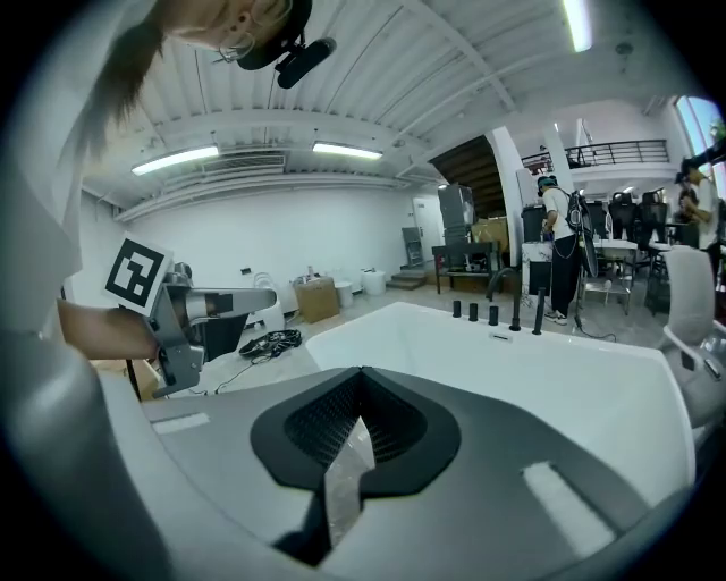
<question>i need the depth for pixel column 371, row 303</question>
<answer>About 10.3 feet</answer>
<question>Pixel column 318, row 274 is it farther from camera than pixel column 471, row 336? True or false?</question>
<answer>True</answer>
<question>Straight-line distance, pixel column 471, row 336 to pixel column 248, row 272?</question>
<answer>About 10.8 feet</answer>
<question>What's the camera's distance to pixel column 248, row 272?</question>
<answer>About 8.9 feet</answer>
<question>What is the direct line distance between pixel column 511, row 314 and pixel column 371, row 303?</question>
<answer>About 7.1 feet</answer>
